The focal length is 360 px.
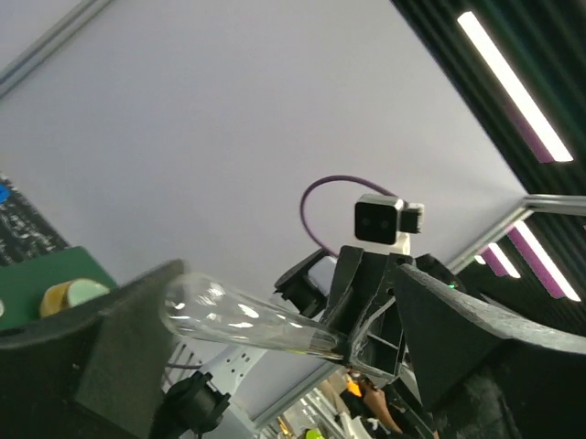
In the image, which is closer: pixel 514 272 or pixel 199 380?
pixel 199 380

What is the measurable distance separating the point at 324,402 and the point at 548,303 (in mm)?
3357

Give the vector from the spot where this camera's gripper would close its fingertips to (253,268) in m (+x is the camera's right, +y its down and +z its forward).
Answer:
(-0.102, 0.095, 0.751)

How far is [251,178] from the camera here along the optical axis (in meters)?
0.877

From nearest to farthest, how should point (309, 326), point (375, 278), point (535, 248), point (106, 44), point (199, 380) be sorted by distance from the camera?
point (309, 326) < point (375, 278) < point (199, 380) < point (106, 44) < point (535, 248)

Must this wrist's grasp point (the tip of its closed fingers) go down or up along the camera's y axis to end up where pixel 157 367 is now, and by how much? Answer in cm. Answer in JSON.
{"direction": "down", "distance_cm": 2.9}

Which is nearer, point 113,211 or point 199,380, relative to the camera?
point 199,380

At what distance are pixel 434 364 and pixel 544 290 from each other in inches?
175.25

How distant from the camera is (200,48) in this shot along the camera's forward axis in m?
0.841

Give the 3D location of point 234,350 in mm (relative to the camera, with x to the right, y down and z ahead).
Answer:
(-102, 219, 608)

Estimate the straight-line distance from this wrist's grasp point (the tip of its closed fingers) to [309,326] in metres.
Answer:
0.040

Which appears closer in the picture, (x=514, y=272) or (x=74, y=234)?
(x=74, y=234)

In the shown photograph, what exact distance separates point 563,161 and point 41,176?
115.85 inches

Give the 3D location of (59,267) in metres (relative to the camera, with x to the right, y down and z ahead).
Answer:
(-0.477, 0.091, 0.720)

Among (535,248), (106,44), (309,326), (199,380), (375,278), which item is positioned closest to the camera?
(309,326)

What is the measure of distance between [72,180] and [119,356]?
2.999 ft

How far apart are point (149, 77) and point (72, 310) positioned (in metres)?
0.889

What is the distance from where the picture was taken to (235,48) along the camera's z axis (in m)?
0.843

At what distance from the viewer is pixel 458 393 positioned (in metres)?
0.092

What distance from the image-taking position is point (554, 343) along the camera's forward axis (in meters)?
0.068

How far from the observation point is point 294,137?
870 mm

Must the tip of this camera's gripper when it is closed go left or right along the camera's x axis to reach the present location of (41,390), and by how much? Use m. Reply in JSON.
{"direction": "left", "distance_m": 0.043}

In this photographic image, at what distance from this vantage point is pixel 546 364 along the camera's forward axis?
2.40 inches

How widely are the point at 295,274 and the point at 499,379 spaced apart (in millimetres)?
605

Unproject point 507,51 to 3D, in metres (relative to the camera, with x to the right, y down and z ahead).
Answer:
(1.378, -1.107, 2.279)

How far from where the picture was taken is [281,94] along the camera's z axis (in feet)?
2.815

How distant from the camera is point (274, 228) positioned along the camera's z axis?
892 millimetres
